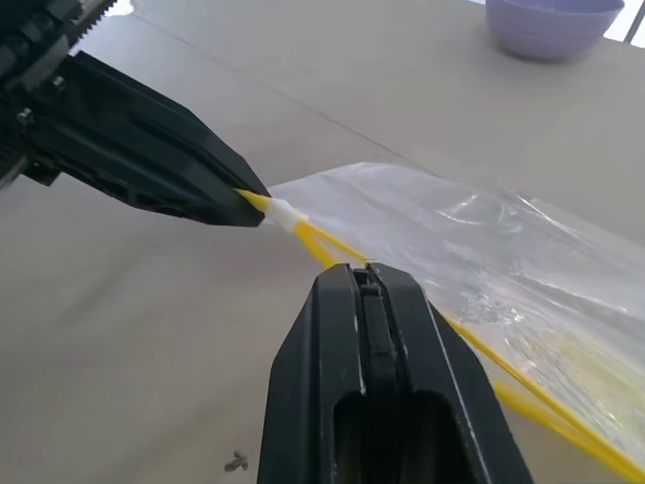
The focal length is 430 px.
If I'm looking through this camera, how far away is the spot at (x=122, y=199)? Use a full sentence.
The image puts the spot at (x=122, y=199) at a depth of 13.5 cm.
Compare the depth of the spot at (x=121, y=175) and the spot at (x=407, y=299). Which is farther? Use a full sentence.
Of the pair the spot at (x=121, y=175) and the spot at (x=407, y=299), the one farther out is the spot at (x=121, y=175).
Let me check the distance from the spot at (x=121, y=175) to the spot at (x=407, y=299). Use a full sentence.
Going straight from the spot at (x=121, y=175) to the spot at (x=407, y=299) covers 9.3 cm.
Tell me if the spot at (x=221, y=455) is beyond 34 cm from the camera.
no
